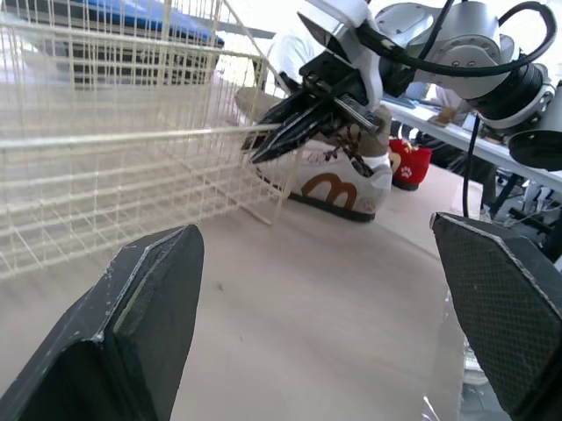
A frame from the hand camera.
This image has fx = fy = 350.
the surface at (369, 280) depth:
32.5 centimetres
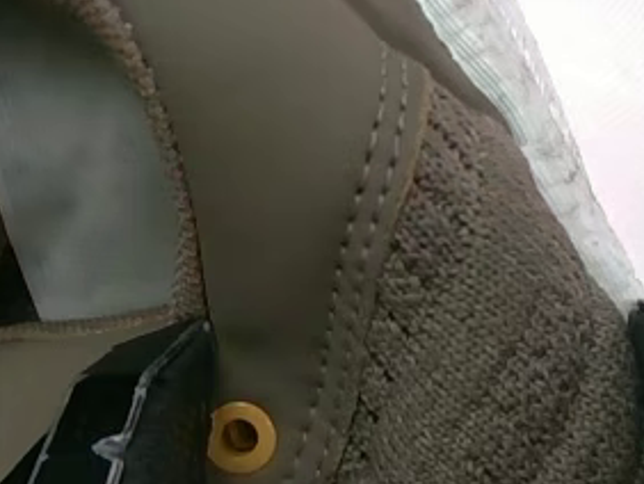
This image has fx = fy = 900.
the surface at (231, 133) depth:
9.3 centimetres
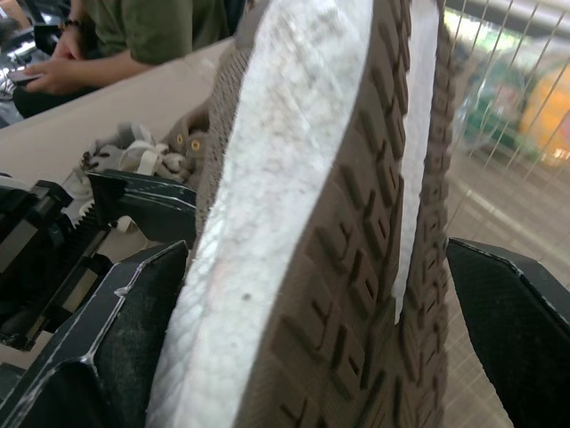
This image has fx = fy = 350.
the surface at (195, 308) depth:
6.6 centimetres
